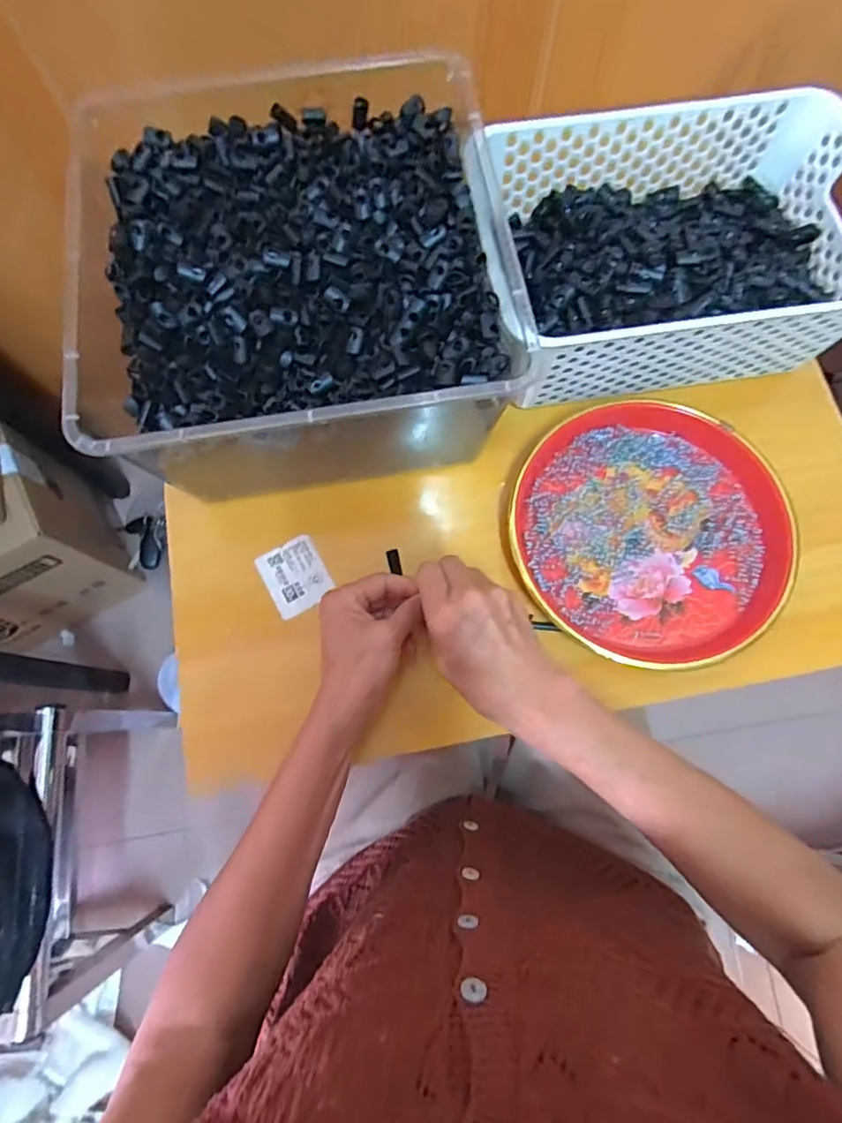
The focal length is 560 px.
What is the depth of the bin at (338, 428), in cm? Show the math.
Opposite edges: (62, 324), (531, 324)
Real span ≈ 36.5 cm
Span in the image = 531 − 62 = 469 px
Distance = focal length × real span ÷ span in the image = 560 × 36.5 ÷ 469 = 43.6 cm
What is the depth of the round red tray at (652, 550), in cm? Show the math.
Opposite edges: (507, 534), (797, 534)
Real span ≈ 23.5 cm
Span in the image = 797 − 507 = 290 px
Distance = focal length × real span ÷ span in the image = 560 × 23.5 ÷ 290 = 45.4 cm
